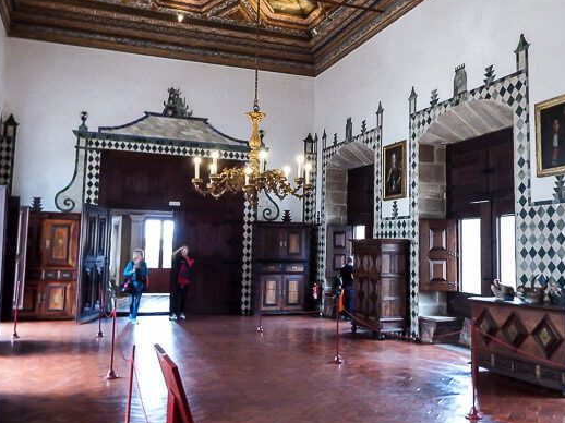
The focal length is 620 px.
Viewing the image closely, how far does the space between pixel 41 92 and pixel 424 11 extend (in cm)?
789

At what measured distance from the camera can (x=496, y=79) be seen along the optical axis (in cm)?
818

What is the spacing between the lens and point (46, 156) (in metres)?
13.0

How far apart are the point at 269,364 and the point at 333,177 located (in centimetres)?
686

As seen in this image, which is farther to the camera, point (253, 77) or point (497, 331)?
point (253, 77)

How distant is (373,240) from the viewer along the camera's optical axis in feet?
34.0

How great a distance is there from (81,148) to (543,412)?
34.8 feet

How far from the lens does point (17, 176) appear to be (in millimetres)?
12818

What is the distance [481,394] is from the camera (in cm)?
621

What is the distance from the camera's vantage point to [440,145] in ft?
33.6

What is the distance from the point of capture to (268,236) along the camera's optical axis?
45.4 ft

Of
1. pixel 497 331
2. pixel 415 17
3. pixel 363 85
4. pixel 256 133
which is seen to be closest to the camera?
pixel 497 331

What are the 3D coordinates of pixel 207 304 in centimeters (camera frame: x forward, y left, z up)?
(1391, 163, -206)

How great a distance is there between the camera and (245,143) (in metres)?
14.4

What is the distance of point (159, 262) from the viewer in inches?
814

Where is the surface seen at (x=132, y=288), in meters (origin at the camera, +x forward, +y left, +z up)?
(12.68, 2.96, -1.53)

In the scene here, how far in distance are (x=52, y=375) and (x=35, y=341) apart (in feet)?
8.95

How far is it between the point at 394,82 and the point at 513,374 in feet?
19.6

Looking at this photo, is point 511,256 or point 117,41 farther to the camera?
point 117,41

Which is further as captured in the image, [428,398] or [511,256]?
[511,256]

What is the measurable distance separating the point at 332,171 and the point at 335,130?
0.99 meters

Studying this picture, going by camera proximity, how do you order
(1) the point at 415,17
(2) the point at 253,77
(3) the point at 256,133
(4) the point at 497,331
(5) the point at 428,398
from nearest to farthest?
1. (5) the point at 428,398
2. (4) the point at 497,331
3. (3) the point at 256,133
4. (1) the point at 415,17
5. (2) the point at 253,77

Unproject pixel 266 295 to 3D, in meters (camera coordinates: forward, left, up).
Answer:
(13.73, 0.33, -1.86)
